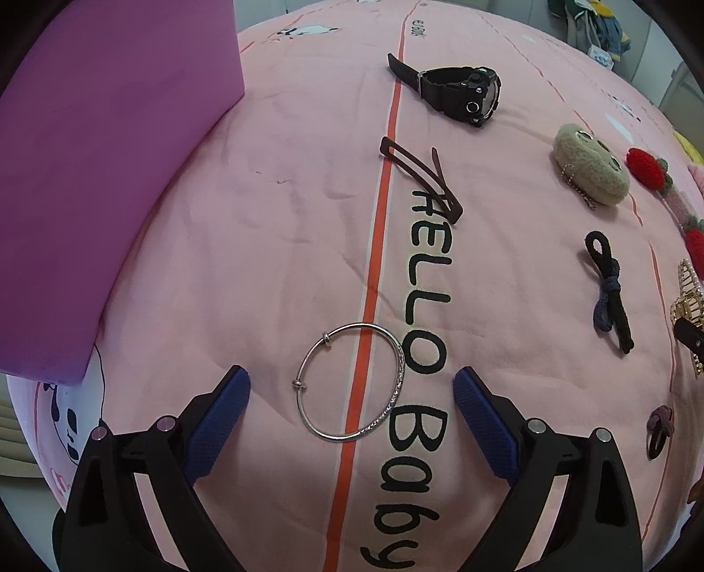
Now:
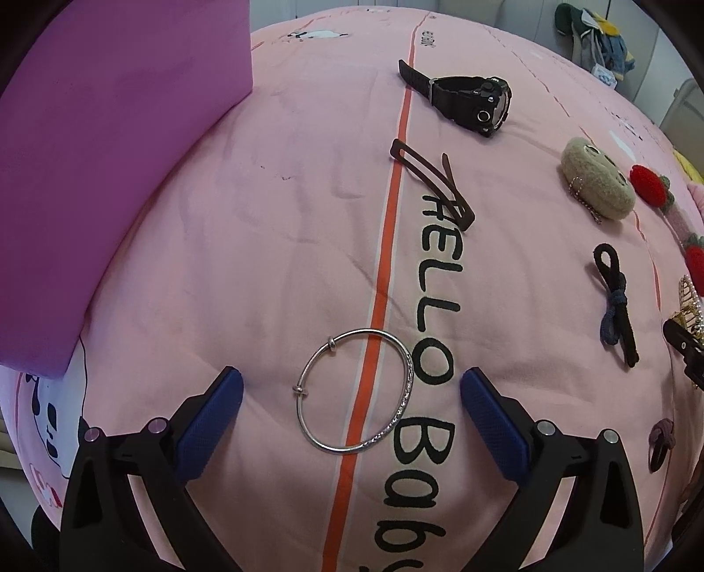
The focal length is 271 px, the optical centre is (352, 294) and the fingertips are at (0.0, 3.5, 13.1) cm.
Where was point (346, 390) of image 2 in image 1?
[341, 381]
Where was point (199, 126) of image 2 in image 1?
[195, 134]
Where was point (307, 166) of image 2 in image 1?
[301, 168]
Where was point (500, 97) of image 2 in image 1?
[488, 88]
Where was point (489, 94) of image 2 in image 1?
[476, 85]
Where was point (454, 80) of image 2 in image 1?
[443, 71]
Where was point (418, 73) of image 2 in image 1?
[406, 67]
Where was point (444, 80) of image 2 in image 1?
[432, 72]
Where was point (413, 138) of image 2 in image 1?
[402, 134]
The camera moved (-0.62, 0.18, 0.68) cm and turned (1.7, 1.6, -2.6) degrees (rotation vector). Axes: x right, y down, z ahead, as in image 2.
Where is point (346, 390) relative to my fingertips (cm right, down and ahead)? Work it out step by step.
Same point in image 1: (341, 381)
Lens distortion: small
Without the rotation = (341, 381) rotated by (-1.7, -1.6, 2.6) degrees = (329, 389)
Disparity in x = 329 - 346 = -17 px
Pixels from centre = 329 - 352 = -23 px
Depth = (focal length · move right - pixels from centre · move ahead) / disparity = (271 · (-0.62) - (-23) · 0.68) / (-17) = (-168.02 - (-15.64)) / (-17) = -152.38 / (-17) = 9.0 cm
Right of the camera = (x - centre x) · depth / focal length = (346 - 352) · 9.0 / 271 = -0.2 cm
Down from the camera = (y - centre y) · depth / focal length = (390 - 294) · 9.0 / 271 = 3.2 cm
Offset = (right, down, depth) - fingertips = (-0.2, 3.2, 9.0) - (0.0, 3.5, 13.1) = (-0.2, -0.3, -4.1) cm
Between the fingers? maybe
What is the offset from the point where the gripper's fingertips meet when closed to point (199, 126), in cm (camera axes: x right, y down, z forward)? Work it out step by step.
Same point in image 1: (195, 134)
Lens distortion: too large to triangulate
Depth by eye ≈ 14.9 cm
Right of the camera ≈ -11.4 cm
Down from the camera ≈ -12.5 cm
Offset = (right, down, depth) - fingertips = (-11.4, -12.5, 14.9) - (0.0, 3.5, 13.1) = (-11.4, -16.0, 1.8) cm
Between the fingers? no
